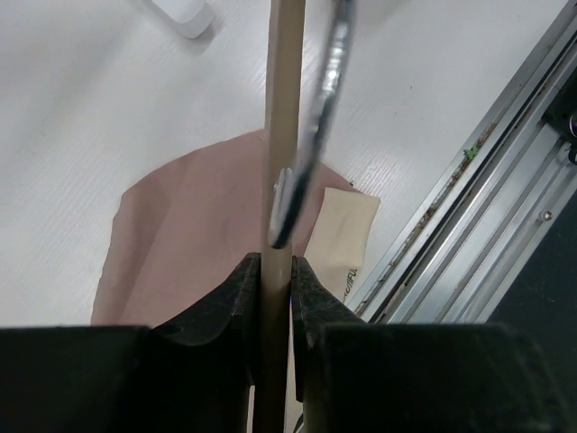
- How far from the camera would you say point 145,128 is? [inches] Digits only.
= 12.1
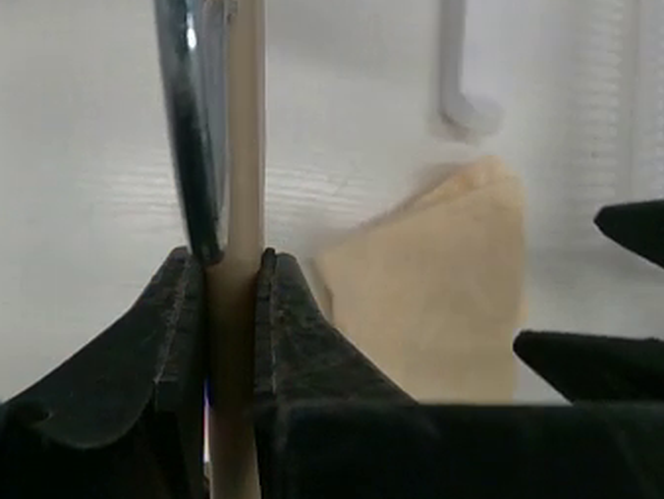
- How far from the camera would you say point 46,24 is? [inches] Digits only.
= 13.6
